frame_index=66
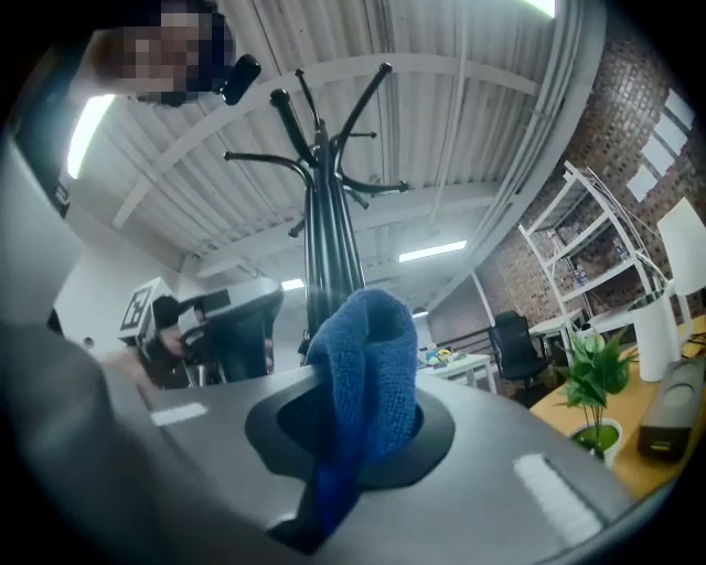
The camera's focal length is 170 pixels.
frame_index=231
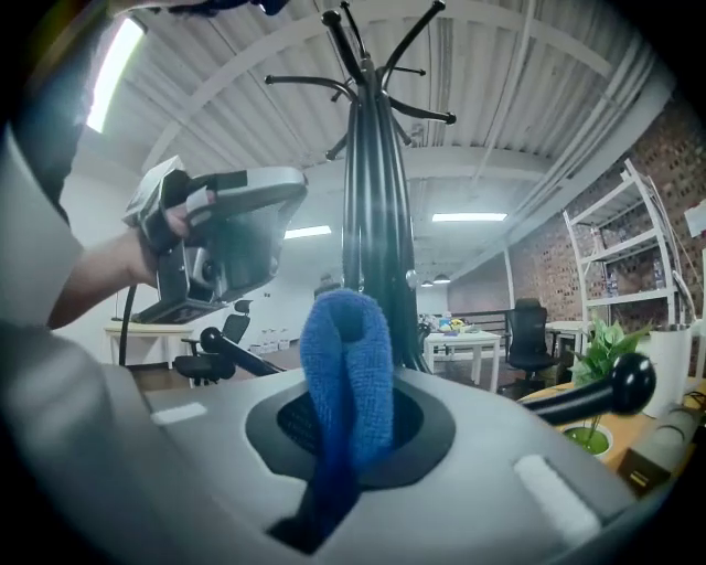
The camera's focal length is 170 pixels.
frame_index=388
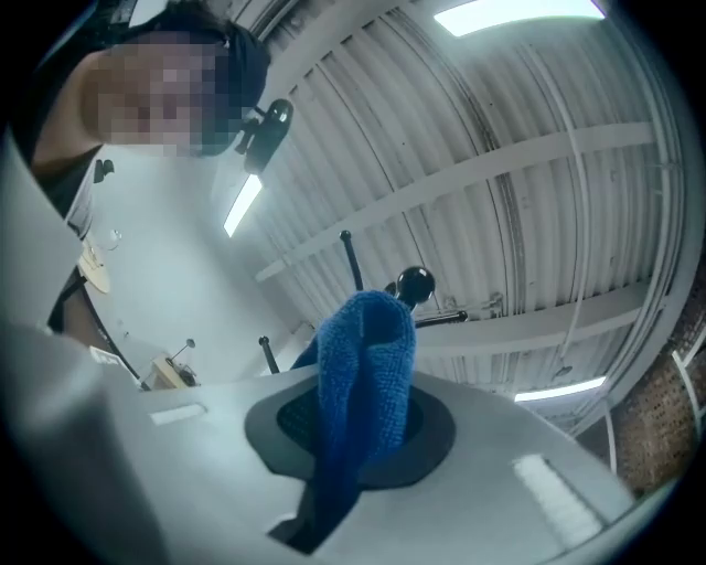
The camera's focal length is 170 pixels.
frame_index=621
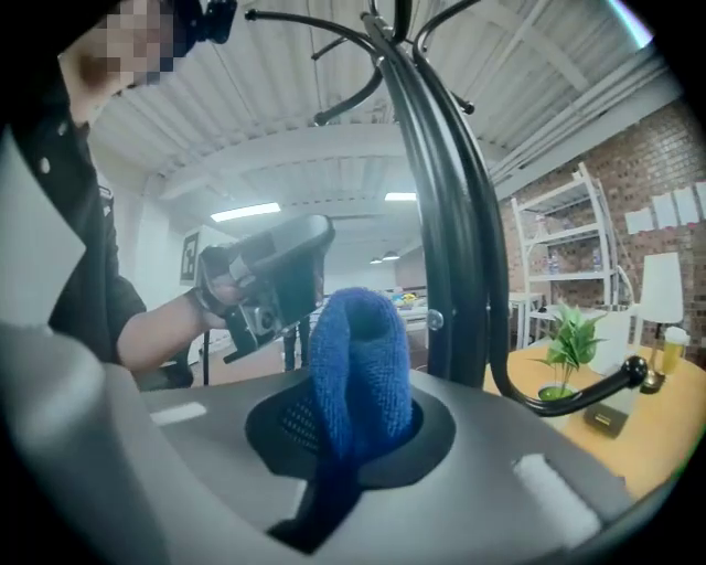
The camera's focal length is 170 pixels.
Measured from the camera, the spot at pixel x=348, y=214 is 3.77 metres away.
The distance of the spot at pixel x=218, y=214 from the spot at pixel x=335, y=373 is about 3.26 metres.
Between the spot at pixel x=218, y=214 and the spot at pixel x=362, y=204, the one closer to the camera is the spot at pixel x=218, y=214.
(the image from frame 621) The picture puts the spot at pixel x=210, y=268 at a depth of 0.14 metres.
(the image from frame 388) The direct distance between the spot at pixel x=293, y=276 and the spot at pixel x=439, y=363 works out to 2.87 metres.
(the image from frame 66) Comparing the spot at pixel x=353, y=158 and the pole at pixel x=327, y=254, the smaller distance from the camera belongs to the pole at pixel x=327, y=254.
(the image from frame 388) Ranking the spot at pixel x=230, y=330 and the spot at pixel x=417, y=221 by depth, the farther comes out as the spot at pixel x=230, y=330.
